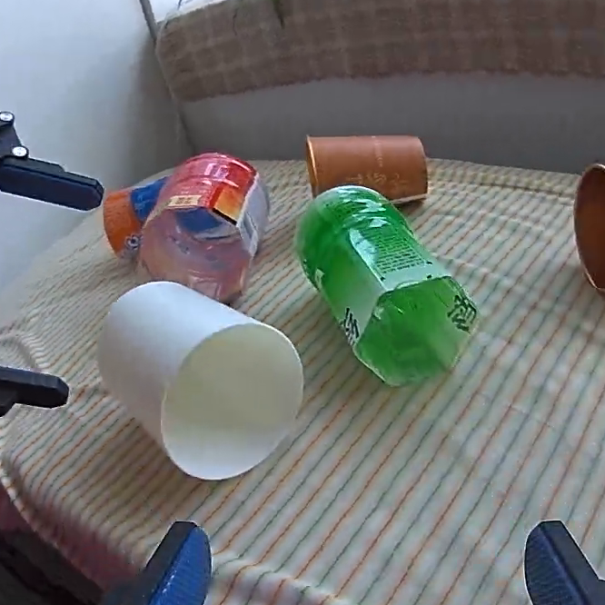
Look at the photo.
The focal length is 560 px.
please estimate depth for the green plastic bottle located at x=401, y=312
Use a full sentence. The distance between the lens and the green plastic bottle located at x=401, y=312 is 0.251 meters.
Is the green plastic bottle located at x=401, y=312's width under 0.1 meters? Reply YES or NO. YES.
